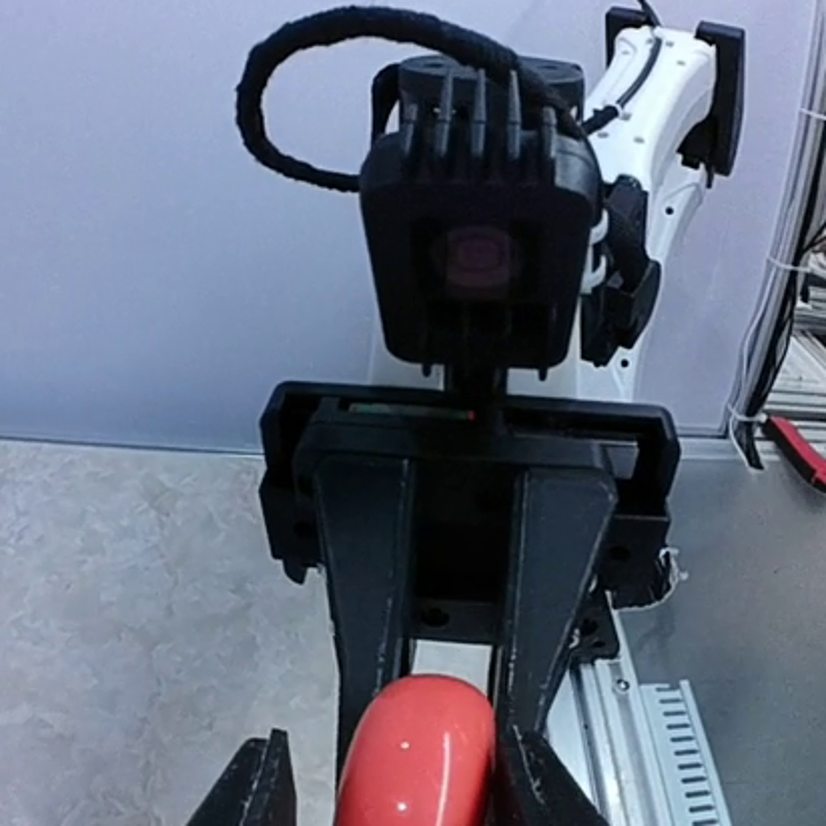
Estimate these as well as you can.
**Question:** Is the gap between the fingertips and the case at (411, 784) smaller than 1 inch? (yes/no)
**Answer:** yes

